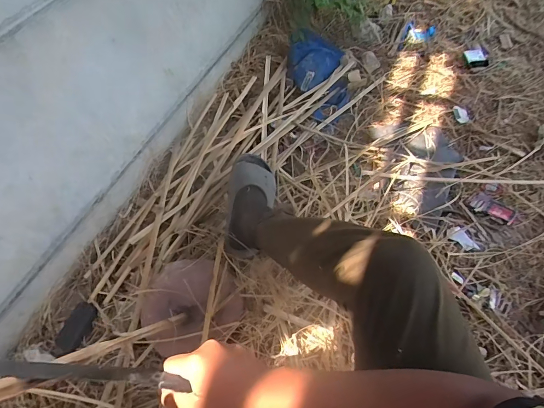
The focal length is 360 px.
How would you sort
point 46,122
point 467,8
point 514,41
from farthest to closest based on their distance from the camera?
point 467,8 → point 514,41 → point 46,122

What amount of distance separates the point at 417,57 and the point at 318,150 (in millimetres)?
531

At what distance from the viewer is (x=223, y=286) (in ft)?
2.46

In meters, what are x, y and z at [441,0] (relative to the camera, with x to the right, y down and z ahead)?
(0.655, -0.788, 1.387)

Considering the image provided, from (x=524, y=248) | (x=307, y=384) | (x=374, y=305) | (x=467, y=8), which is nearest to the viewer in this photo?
(x=307, y=384)

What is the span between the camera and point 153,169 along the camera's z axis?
3.417 feet

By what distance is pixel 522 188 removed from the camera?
34.49 inches

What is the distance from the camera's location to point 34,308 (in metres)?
0.82

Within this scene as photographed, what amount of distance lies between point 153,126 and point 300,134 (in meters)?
0.43

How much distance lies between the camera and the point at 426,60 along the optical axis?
121.6 cm

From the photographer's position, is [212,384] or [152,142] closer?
[212,384]

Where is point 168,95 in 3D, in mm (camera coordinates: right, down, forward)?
(-297, -310, 1028)

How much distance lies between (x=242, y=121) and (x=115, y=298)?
2.018 ft

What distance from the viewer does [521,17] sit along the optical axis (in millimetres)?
1268

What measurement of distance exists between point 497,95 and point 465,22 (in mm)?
405

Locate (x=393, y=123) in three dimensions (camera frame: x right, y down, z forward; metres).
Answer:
(0.364, -0.240, 1.072)

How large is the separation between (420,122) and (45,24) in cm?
94.9

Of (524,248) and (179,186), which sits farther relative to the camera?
(179,186)

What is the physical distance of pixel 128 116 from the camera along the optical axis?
0.91 metres

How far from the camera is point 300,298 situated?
776 mm

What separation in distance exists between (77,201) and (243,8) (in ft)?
2.81

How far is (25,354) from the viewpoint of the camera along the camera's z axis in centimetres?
79.5

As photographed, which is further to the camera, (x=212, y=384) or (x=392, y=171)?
(x=392, y=171)
